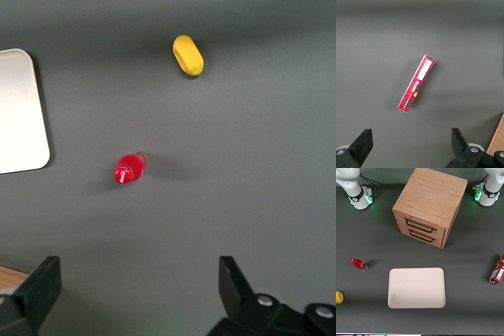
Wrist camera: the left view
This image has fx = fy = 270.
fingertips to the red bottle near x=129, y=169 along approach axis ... 0.318 m
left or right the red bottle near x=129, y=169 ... Left
